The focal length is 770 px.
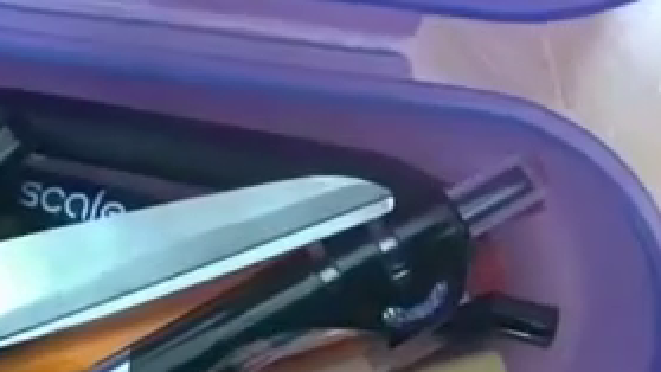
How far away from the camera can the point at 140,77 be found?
4.87 inches

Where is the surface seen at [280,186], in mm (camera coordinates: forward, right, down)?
(104, -7, 0)

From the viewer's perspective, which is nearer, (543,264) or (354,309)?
(354,309)

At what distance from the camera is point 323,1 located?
0.406 ft

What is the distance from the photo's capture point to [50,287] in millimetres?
102

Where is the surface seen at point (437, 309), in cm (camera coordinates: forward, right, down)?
(10.3, 1.4, 1.6)

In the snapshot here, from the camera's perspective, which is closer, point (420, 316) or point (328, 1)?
point (420, 316)

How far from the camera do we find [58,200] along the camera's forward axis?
11.2 cm

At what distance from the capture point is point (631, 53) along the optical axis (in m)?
0.12

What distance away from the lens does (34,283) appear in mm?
102

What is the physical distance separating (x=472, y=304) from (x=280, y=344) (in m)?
0.03

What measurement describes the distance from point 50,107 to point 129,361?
0.143 ft

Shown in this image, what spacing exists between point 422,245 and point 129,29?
0.06m

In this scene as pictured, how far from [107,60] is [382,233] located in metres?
0.06

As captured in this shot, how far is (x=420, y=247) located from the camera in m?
0.10

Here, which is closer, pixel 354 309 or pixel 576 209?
pixel 354 309

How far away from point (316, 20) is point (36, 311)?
61 millimetres

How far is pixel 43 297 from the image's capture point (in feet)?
0.33

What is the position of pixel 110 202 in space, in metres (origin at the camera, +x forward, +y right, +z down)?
(0.111, -0.032, 0.002)

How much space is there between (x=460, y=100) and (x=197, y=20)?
4.3 cm

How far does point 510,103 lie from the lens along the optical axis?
0.12 meters
